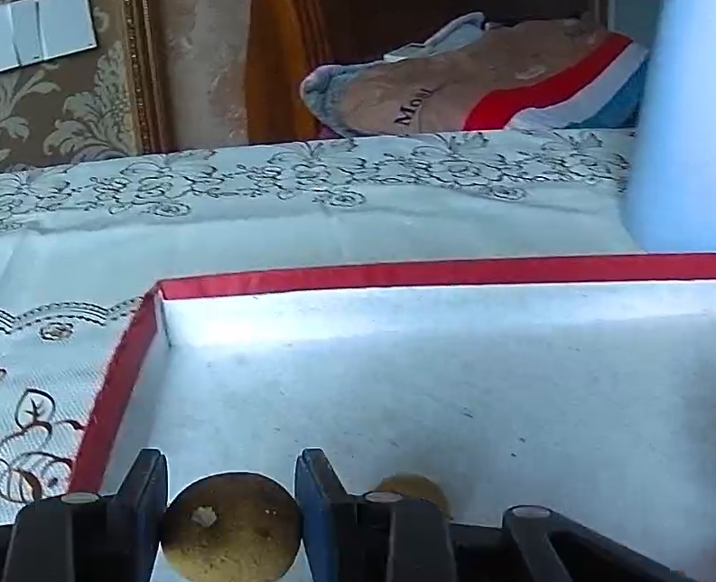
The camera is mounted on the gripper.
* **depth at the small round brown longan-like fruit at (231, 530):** 12.9 cm
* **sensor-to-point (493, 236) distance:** 41.8 cm
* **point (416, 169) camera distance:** 52.6 cm
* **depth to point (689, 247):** 38.7 cm
